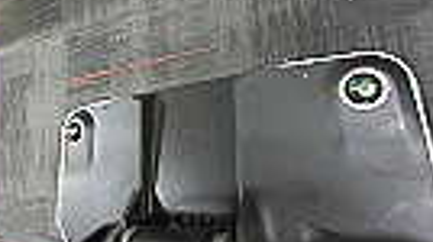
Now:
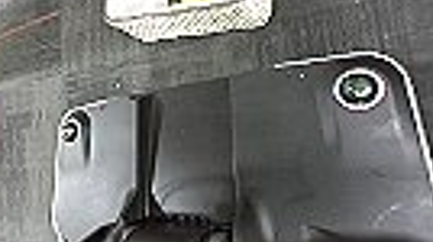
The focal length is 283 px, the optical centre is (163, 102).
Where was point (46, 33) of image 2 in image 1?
out of view
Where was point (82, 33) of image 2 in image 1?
out of view
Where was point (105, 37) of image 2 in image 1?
out of view
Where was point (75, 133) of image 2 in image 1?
moved
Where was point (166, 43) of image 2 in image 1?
out of view
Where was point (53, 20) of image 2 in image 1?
out of view
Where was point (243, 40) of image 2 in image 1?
out of view
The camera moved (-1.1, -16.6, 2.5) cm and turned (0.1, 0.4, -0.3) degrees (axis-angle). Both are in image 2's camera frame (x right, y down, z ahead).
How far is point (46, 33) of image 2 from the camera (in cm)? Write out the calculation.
In image 1: out of view, so can't triangulate
Estimated depth ~ 112.5 cm
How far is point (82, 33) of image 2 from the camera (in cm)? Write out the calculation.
In image 1: out of view, so can't triangulate
Estimated depth ~ 102.6 cm
